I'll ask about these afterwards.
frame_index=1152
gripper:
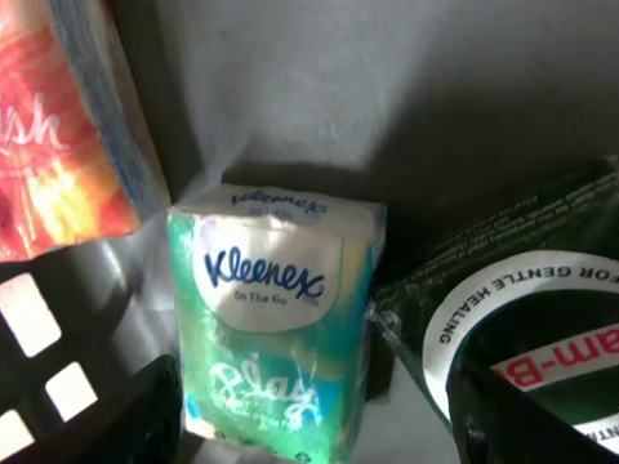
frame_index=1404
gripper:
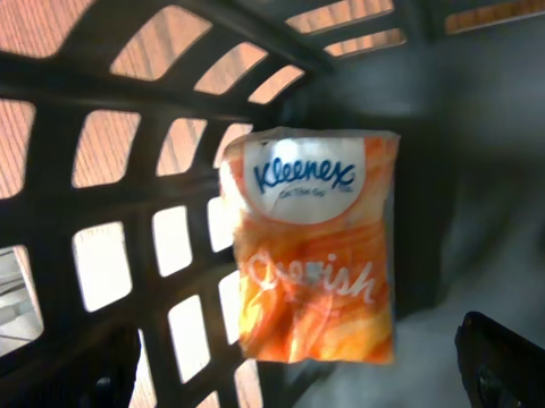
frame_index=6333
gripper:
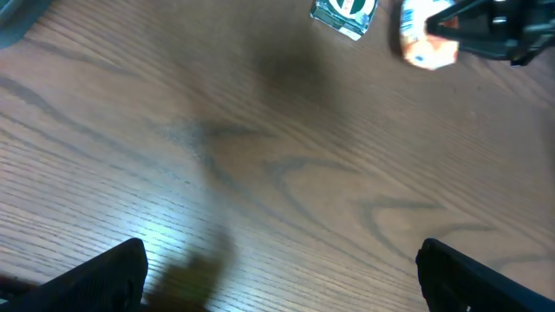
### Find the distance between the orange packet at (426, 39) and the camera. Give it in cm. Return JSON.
{"result_cm": 28.4}

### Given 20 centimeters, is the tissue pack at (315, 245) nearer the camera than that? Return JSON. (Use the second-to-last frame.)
{"result": true}

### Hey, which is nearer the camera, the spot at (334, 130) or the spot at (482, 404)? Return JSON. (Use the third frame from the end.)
{"result": "spot at (482, 404)"}

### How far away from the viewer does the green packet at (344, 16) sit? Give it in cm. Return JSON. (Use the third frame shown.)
{"result_cm": 29.1}

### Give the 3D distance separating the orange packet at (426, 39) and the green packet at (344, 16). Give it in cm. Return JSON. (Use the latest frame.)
{"result_cm": 8.6}

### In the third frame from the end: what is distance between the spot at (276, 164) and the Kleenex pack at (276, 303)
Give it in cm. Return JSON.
{"result_cm": 4.1}

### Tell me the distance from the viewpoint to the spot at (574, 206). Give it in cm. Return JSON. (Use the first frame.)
{"result_cm": 8.4}

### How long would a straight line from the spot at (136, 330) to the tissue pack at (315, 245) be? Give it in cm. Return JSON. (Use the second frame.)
{"result_cm": 5.3}

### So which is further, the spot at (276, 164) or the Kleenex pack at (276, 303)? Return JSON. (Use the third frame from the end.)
{"result": "spot at (276, 164)"}

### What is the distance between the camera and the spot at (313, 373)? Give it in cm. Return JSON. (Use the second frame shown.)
{"result_cm": 15.7}

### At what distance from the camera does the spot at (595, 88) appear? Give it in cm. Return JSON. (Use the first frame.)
{"result_cm": 8.9}

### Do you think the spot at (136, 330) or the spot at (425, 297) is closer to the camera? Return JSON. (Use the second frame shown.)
{"result": "spot at (136, 330)"}

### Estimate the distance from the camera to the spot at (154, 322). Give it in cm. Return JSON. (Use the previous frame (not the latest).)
{"result_cm": 10.7}

